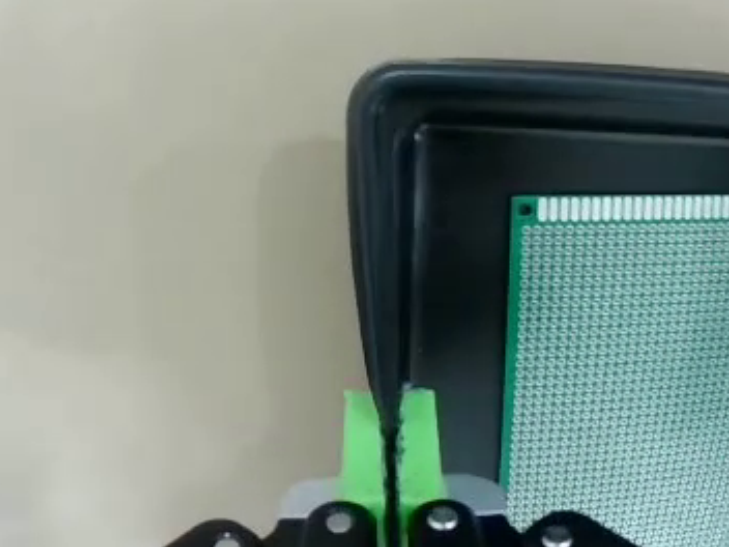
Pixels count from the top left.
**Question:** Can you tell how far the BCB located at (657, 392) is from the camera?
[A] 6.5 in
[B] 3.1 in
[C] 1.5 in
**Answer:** A

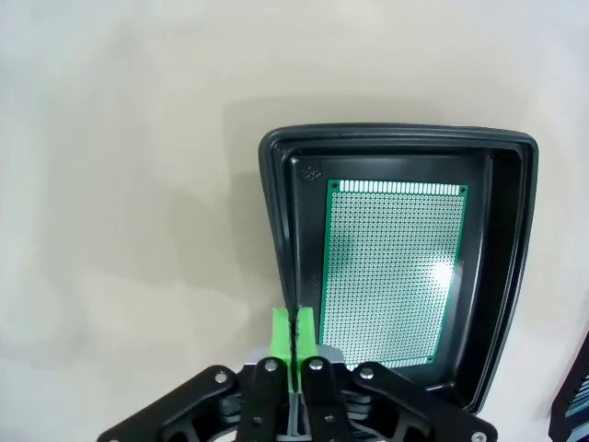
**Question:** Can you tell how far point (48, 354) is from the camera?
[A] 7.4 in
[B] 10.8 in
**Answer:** A

